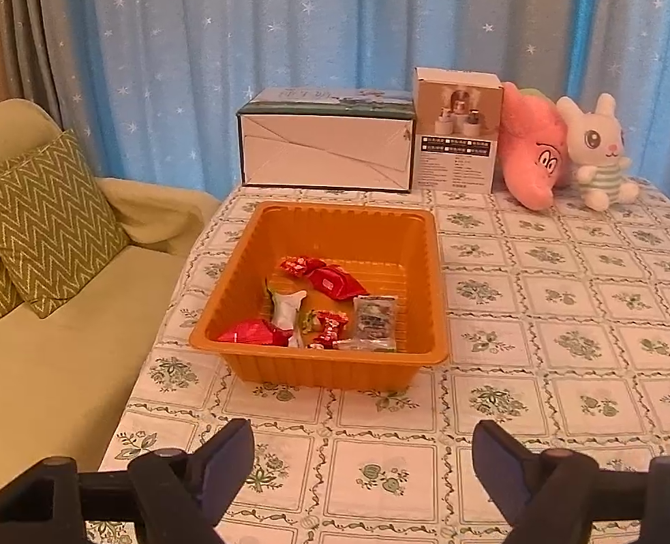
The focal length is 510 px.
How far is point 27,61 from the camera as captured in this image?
4.194 feet

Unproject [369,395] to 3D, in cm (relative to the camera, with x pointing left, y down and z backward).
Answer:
(-3.0, 11.0, -44.8)

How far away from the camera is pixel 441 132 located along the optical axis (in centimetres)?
76.3

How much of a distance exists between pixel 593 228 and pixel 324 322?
1.545ft

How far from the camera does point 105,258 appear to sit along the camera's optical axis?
1245 mm

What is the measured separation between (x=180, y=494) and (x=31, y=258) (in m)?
1.21

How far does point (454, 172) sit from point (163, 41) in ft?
2.88

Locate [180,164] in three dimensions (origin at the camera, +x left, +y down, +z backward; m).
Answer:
(0.436, -0.306, -1.375)

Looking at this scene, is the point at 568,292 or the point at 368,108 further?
the point at 368,108

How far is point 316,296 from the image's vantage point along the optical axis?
0.57 m

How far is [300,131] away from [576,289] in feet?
1.52

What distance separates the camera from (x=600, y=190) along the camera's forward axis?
739 millimetres

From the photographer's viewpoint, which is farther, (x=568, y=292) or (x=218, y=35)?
(x=218, y=35)

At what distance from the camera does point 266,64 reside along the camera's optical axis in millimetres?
1111

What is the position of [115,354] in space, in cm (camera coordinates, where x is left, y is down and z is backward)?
(46.0, 16.6, -98.6)

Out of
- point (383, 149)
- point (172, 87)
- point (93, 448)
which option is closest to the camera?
point (383, 149)

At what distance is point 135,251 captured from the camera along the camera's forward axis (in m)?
1.31

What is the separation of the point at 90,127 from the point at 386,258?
1.16m

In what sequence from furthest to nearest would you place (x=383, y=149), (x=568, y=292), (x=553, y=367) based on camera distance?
(x=383, y=149)
(x=568, y=292)
(x=553, y=367)

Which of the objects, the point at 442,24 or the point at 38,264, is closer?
the point at 442,24

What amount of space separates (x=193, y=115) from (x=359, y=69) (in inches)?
18.62

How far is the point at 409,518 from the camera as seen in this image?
34.0 cm

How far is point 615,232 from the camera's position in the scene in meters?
0.70
